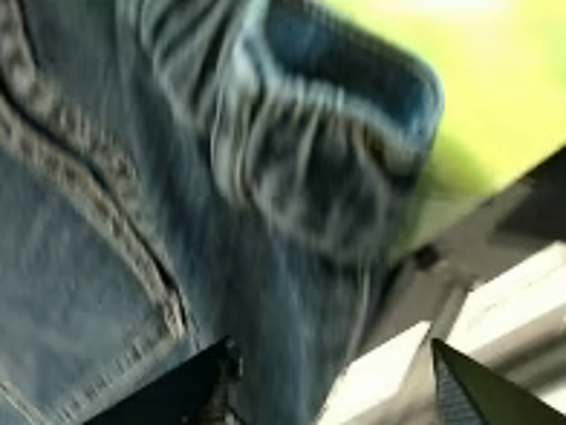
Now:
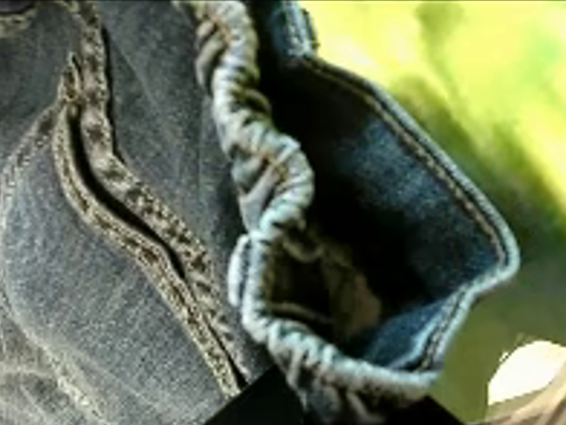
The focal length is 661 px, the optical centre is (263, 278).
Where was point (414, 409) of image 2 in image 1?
on the gripper
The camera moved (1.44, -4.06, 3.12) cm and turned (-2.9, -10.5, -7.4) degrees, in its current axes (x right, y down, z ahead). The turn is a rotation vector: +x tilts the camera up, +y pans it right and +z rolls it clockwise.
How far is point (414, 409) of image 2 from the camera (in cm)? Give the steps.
Match in image 1: it moves with the camera, so can't triangulate
Depth: about 11.8 cm
